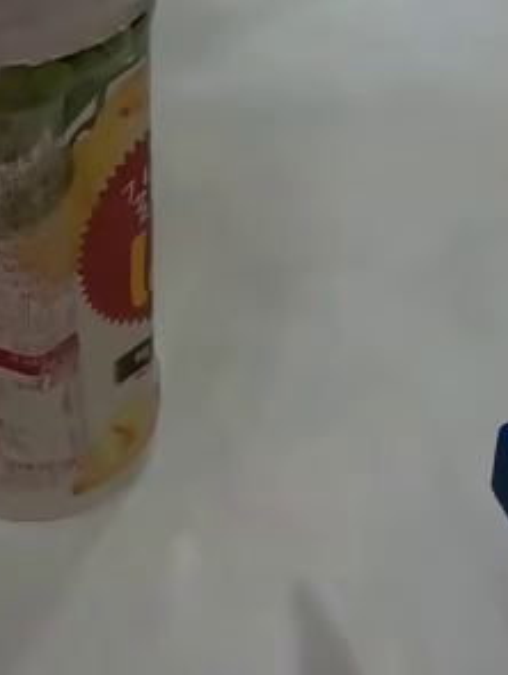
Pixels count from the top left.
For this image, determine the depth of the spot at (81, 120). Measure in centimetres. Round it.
16 centimetres

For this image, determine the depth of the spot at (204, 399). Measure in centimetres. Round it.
27 centimetres

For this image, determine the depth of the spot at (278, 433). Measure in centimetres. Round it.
27 centimetres

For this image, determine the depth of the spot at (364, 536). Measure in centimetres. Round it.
25 centimetres

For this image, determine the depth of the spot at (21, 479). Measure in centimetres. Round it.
22 centimetres

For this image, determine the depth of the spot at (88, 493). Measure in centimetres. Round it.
23 centimetres

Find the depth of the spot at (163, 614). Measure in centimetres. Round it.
23 centimetres

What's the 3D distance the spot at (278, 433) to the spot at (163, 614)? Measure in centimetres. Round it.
6 centimetres

